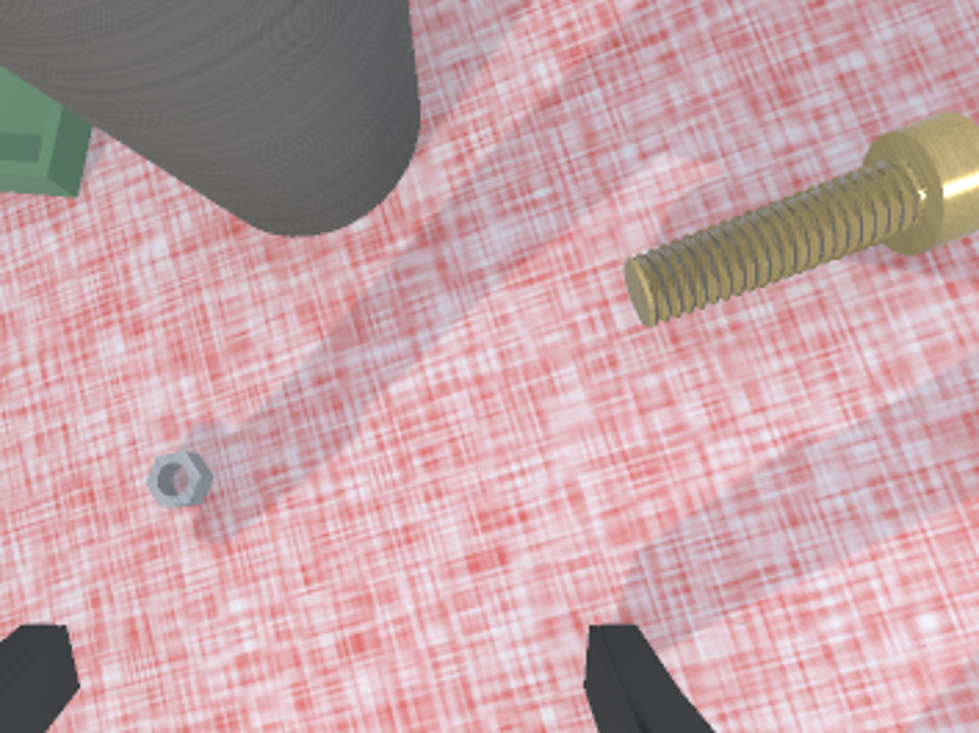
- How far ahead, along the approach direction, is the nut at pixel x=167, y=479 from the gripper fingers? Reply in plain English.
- 1.5 in.
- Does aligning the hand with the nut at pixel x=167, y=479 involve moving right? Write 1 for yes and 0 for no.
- 0
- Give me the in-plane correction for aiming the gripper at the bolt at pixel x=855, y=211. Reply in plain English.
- Jog 4.0 in to the right and 3.5 in up.
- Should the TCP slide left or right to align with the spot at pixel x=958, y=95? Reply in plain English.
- The answer is right.
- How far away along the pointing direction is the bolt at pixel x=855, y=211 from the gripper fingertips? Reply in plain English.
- 0.7 in along the approach axis.
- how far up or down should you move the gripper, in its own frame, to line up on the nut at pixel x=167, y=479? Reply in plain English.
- 1.0 in up in the tool frame.
